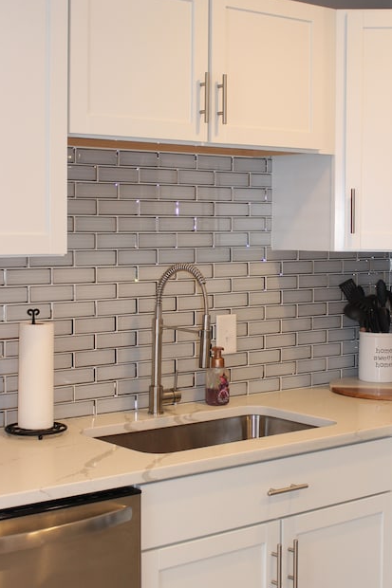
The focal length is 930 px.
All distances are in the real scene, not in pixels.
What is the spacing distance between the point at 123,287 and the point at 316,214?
2.28 ft

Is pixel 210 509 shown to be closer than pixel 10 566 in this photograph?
No

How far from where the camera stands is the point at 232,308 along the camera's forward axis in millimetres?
3190

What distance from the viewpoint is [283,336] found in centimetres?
334

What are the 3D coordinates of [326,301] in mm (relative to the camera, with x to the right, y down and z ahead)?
(484, 27, 3463)

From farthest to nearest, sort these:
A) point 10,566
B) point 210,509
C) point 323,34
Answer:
point 323,34 > point 210,509 > point 10,566

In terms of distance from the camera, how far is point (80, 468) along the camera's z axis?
2.22 m

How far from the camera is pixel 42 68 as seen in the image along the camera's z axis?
2.36 m

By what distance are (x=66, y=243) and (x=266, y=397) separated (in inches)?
39.8

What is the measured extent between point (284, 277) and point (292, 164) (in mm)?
413

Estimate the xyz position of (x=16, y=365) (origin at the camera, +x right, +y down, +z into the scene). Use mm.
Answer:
(-512, 205, 2702)

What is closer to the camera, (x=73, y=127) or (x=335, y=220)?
(x=73, y=127)

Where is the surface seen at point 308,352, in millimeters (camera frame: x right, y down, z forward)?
(410, 214, 3413)

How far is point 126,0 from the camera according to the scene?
249cm

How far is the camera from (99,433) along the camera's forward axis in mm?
2699

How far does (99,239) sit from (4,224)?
548 millimetres

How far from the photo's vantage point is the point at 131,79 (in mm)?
2509

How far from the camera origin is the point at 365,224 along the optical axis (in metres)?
3.02

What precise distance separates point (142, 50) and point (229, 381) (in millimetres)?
1182

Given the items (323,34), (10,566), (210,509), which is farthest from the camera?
(323,34)

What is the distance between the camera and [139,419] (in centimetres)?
282

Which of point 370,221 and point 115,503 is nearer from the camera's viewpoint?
point 115,503

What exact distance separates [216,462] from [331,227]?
1020 mm
